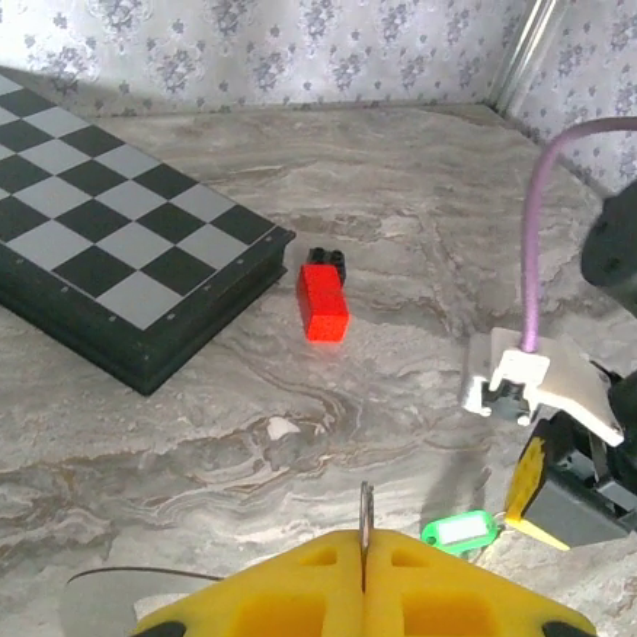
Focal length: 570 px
1. If a printed copy of the photo were rotated by 180 degrees twice, where would the green tag near <457, 534> be, right or left?
right
2. If the arm jogs its gripper a bit to the right in the camera image, does that move it toward or away from the green tag near <457, 534>?
toward
